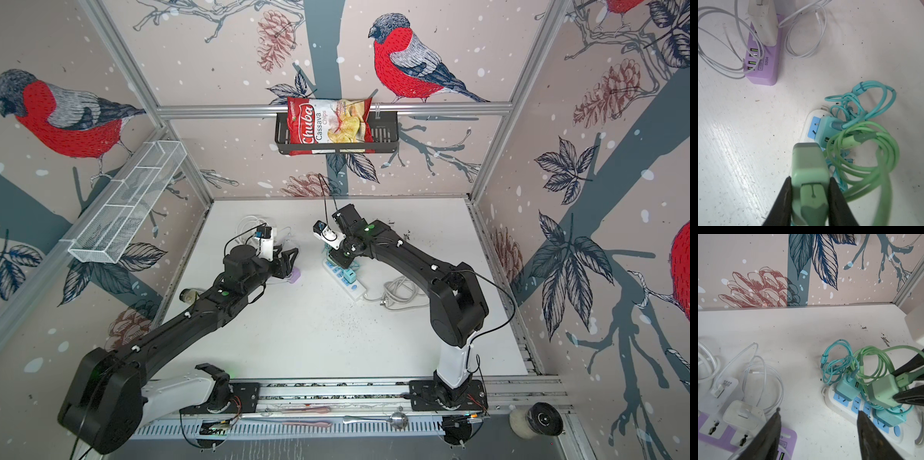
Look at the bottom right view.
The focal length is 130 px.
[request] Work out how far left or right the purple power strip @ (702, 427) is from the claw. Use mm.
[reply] Left 174 millimeters
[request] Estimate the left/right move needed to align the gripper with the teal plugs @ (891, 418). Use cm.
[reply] Right 13.6 centimeters
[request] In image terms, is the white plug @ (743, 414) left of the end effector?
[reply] Yep
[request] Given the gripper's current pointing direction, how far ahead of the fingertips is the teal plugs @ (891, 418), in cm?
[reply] 8.9 centimeters
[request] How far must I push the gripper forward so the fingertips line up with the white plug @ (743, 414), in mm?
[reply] 45 millimeters
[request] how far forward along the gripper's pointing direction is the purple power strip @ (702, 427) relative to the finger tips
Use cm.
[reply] 5.5 centimeters
